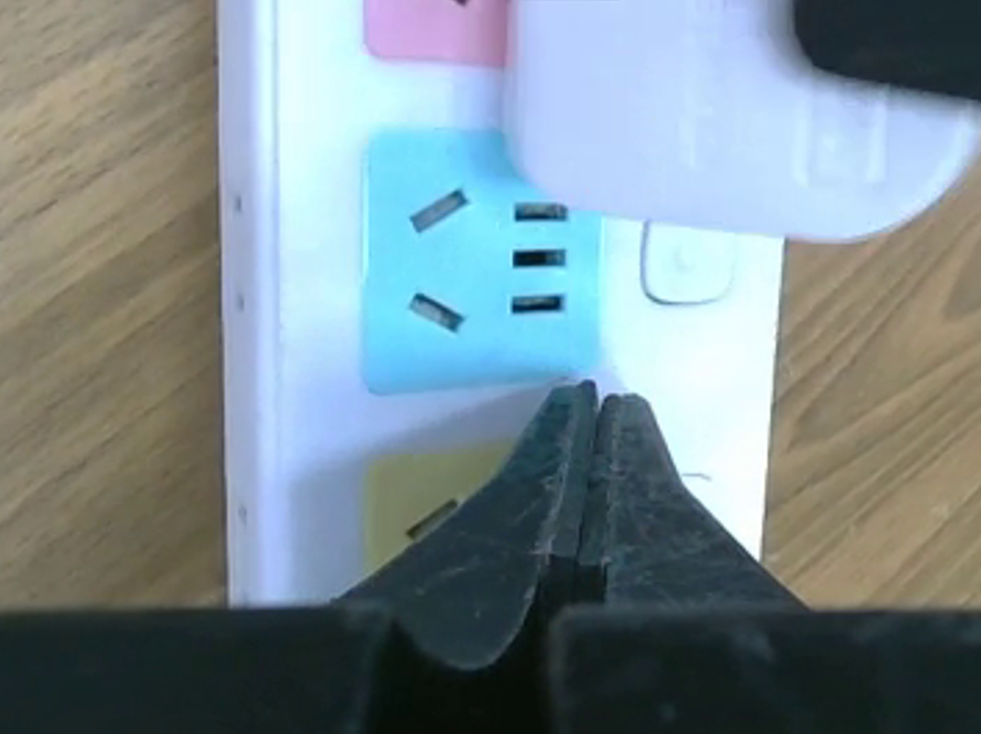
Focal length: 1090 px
### How wide does the hand have to open to take the socket seen at (478, 264), in inches?
1.2

### Please tell me the depth of the long white power strip seen at (403, 325) as seen from the camera. Use inches.
5.4

### From this vantage point, how far off is the socket seen at (478, 264), in inches?
5.5

